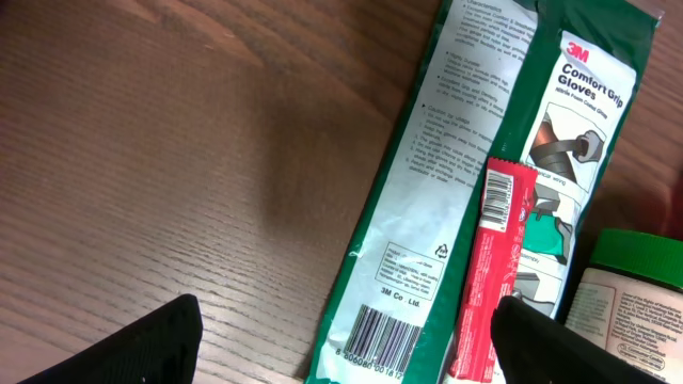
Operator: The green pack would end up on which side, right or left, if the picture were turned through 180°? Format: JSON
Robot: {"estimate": "left"}
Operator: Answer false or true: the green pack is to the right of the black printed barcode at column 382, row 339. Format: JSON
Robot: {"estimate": "true"}
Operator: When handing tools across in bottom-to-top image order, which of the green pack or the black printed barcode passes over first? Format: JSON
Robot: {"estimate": "the black printed barcode"}
